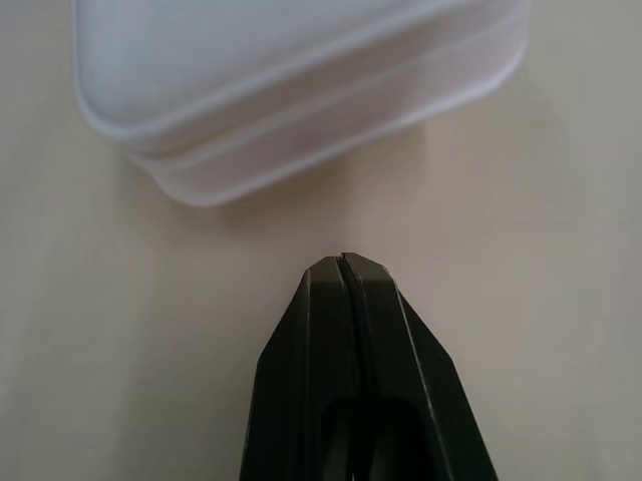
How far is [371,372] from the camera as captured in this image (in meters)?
0.057

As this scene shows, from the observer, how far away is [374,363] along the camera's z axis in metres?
0.058

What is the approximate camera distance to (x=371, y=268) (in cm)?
8.1

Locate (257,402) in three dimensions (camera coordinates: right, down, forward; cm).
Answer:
(-0.8, 2.3, 5.7)

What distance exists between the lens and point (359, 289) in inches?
2.77

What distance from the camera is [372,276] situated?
75 millimetres

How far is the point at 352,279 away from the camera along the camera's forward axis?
7.4 centimetres

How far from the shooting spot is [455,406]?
57 mm

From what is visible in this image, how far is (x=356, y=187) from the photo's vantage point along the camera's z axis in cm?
10.9

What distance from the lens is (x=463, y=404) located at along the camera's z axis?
0.057 m
